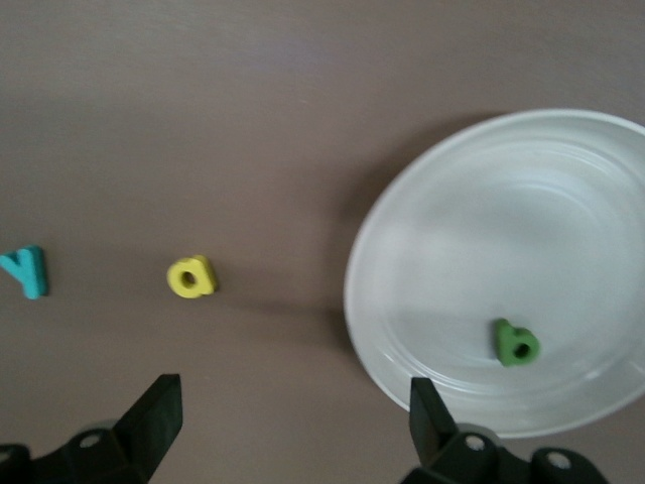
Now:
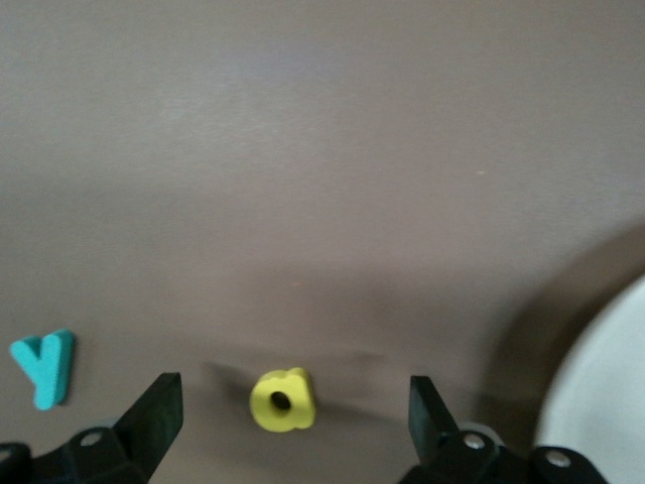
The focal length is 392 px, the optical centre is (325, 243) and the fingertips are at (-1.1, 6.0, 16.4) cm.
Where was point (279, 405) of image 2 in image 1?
[188, 280]
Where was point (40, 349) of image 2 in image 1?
[18, 259]
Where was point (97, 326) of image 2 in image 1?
[55, 239]
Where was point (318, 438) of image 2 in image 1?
[219, 300]
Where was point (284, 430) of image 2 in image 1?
[194, 296]
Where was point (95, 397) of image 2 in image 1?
[67, 288]
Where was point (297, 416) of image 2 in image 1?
[201, 287]
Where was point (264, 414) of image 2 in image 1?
[179, 287]
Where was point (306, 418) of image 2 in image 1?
[208, 288]
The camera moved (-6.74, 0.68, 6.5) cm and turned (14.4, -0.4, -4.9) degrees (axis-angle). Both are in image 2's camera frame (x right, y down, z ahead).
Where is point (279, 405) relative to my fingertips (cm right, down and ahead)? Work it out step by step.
Same point in image 1: (188, 280)
Lens distortion: small
Without the rotation = (188, 280) rotated by (-14.4, 0.4, 4.9) degrees = (177, 371)
Disparity in x = 177 − 279 = -102 px
Pixels from centre = 177 − 325 = -148 px
Depth = (focal length × move right − pixels from centre × move ahead) / disparity = (392 × (-6.74) − (-148) × 6.5) / (-102) = (-2642.08 − (-962)) / (-102) = -1680.08 / (-102) = 16.5 cm
Right of the camera = (x − centre x) × depth / focal length = (279 − 325) × 16.5 / 392 = -1.9 cm
Down from the camera = (y − centre y) × depth / focal length = (405 − 243) × 16.5 / 392 = 6.8 cm
From the fingertips = (right, down, depth) − fingertips = (-1.9, 6.8, 16.5) − (-1.1, 6.0, 16.4) = (-0.8, 0.8, 0.1) cm
Between the fingers? yes
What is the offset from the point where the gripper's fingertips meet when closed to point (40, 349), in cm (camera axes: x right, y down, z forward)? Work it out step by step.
Same point in image 1: (18, 259)
Lens distortion: small
Without the rotation = (18, 259) rotated by (-14.4, 0.4, 4.9) degrees = (7, 333)
Disparity in x = 7 − 40 = -33 px
Pixels from centre = 7 − 325 = -318 px
Depth = (focal length × move right − pixels from centre × move ahead) / disparity = (392 × (-6.74) − (-318) × 6.5) / (-33) = (-2642.08 − (-2067)) / (-33) = -575.08 / (-33) = 17.4 cm
Right of the camera = (x − centre x) × depth / focal length = (40 − 325) × 17.4 / 392 = -12.7 cm
Down from the camera = (y − centre y) × depth / focal length = (349 − 243) × 17.4 / 392 = 4.7 cm
From the fingertips = (right, down, depth) − fingertips = (-12.7, 4.7, 17.4) − (-1.1, 6.0, 16.4) = (-11.6, -1.3, 1.0) cm
Between the fingers? no
